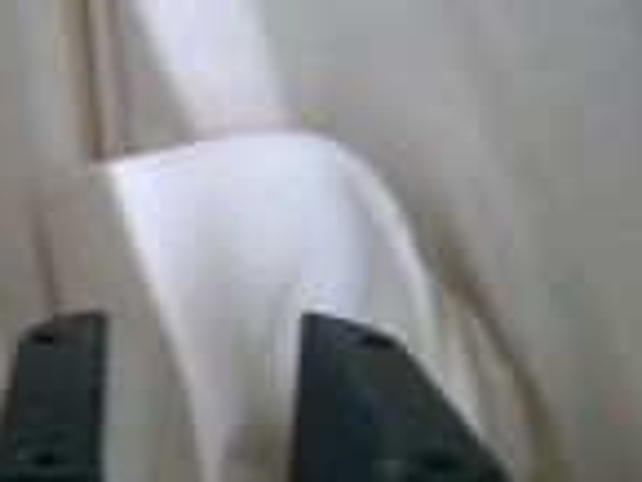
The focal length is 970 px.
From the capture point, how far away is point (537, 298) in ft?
0.609

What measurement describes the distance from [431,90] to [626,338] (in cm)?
5.9

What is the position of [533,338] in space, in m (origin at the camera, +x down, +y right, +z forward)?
(0.018, 0.037, 0.185)

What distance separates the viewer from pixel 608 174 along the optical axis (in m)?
0.144

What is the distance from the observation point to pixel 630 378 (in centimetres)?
16.1

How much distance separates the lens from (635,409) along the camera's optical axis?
163mm

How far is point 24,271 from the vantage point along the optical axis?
17.6 cm

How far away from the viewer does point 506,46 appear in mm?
171

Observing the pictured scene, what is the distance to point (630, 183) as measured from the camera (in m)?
0.139

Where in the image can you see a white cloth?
[232,232]

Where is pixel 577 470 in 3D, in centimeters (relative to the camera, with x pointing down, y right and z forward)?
(4.1, 4.4, 18.3)

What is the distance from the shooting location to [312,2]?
18.9 cm
